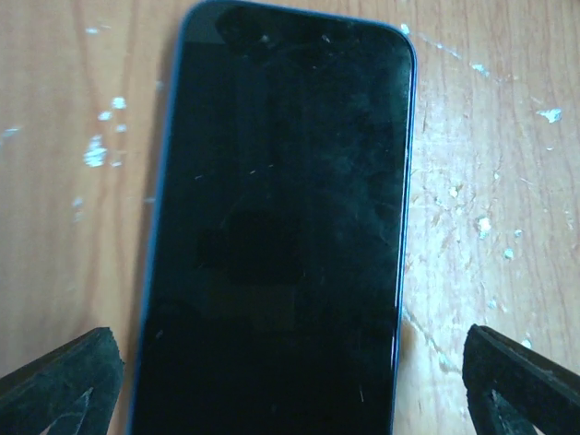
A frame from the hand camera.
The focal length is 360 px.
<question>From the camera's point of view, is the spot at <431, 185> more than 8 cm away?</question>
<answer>yes</answer>
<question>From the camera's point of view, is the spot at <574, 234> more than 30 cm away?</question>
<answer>no</answer>
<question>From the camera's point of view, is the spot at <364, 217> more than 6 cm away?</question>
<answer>yes</answer>
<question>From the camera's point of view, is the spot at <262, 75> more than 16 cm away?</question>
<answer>no</answer>
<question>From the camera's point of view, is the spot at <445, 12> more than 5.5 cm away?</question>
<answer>yes</answer>
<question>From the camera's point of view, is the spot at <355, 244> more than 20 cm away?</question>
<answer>no</answer>
